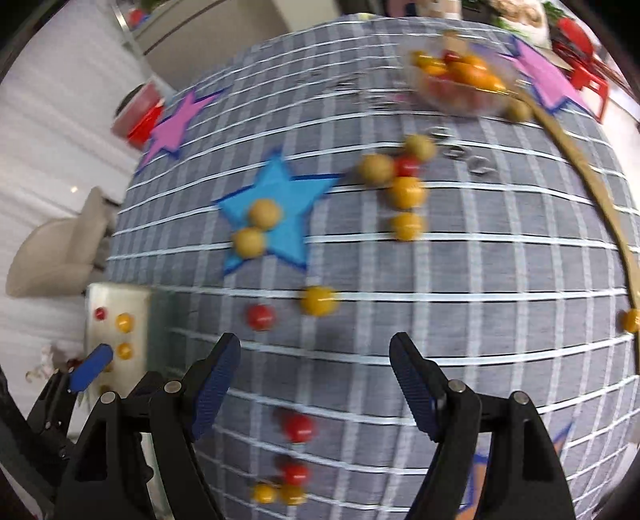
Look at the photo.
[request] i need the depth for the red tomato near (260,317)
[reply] About 6.8 in.
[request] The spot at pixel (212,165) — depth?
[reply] About 10.0 in.
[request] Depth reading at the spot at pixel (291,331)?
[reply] About 6.9 in.
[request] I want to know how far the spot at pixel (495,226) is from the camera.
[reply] About 5.5 in.
